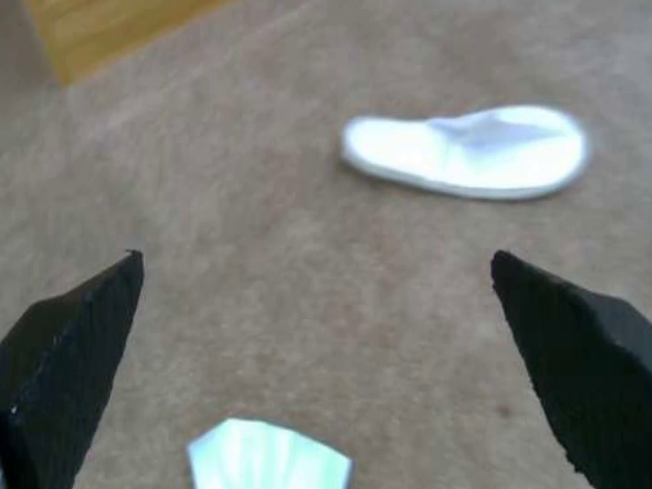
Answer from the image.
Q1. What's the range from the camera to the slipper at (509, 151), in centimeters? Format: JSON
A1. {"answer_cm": 46.2}

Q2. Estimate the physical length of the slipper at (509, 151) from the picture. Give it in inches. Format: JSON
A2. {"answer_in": 10.2}

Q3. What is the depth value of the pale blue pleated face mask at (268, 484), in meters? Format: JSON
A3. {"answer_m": 0.330}

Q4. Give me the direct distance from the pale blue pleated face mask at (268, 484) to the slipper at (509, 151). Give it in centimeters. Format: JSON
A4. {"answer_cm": 36.3}

